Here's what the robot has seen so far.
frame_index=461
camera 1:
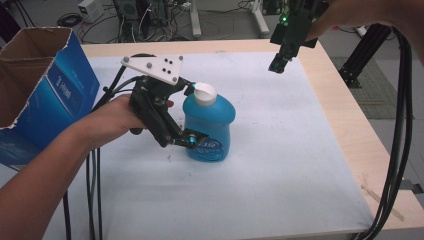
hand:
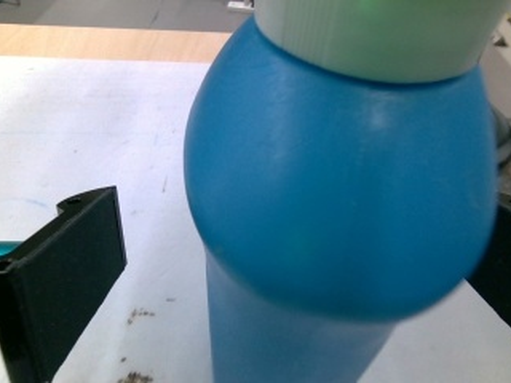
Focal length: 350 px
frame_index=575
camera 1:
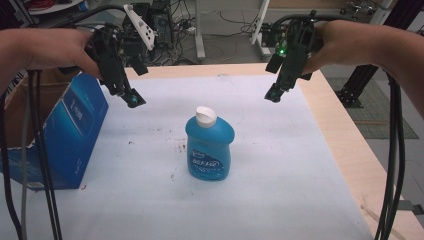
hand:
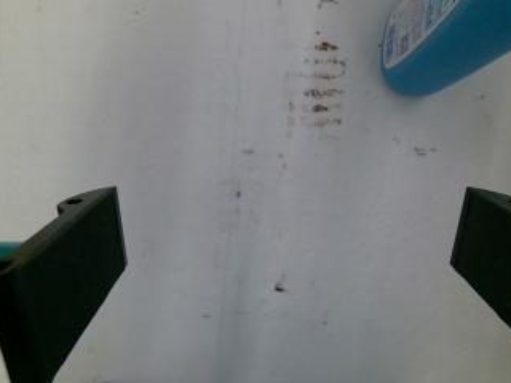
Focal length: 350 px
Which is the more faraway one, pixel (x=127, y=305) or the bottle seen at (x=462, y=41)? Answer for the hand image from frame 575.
I'd go with pixel (x=127, y=305).
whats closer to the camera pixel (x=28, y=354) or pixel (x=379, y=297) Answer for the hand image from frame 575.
Pixel (x=28, y=354) sits closer.
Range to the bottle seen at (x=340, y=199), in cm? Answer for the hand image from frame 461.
Close to 6.3 centimetres.
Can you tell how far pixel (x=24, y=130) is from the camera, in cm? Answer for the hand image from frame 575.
The depth is 25.5 centimetres.
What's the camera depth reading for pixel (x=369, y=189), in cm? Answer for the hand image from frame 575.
Pixel (x=369, y=189) sits about 25.4 centimetres away.
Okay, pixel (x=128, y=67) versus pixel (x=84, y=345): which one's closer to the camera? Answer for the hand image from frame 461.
Pixel (x=84, y=345), it seems.
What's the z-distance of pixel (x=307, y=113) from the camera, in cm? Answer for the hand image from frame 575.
Pixel (x=307, y=113) sits about 25.3 centimetres away.
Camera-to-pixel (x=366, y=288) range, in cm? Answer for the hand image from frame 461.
6.5 centimetres, roughly.
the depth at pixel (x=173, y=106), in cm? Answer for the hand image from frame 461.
I'd say 32.2 centimetres.
